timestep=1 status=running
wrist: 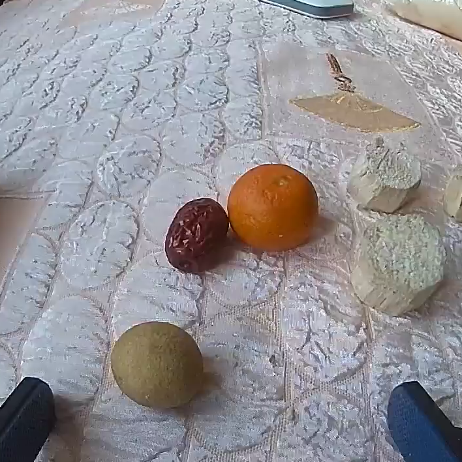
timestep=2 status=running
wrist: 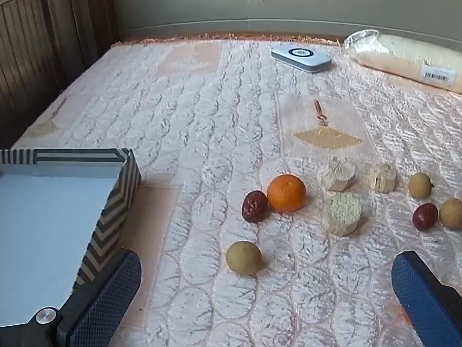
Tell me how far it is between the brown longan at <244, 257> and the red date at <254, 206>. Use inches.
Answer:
2.0 inches
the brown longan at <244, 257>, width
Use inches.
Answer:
1.0 inches
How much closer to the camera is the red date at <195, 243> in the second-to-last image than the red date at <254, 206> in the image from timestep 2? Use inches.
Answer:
4.3 inches
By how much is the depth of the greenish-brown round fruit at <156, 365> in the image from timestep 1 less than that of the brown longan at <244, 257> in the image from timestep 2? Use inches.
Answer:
3.9 inches
